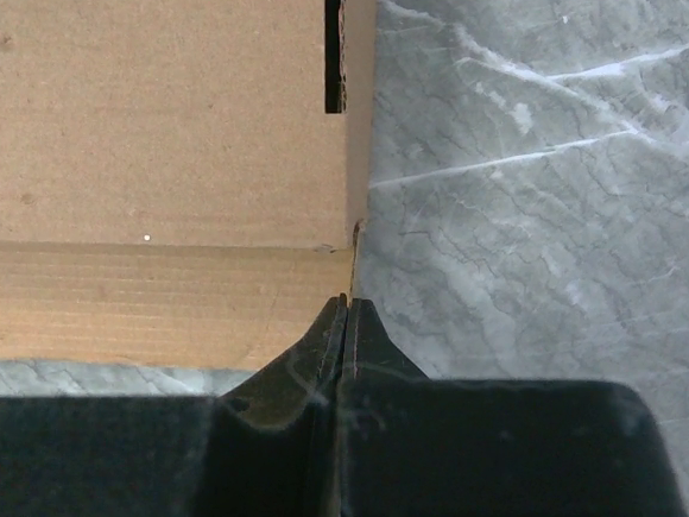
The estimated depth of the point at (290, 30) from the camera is 10.9 cm.
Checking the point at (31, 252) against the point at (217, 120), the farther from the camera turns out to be the point at (31, 252).
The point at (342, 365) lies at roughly 9.4 cm from the camera.
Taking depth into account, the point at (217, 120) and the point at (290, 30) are 2.5 cm apart.
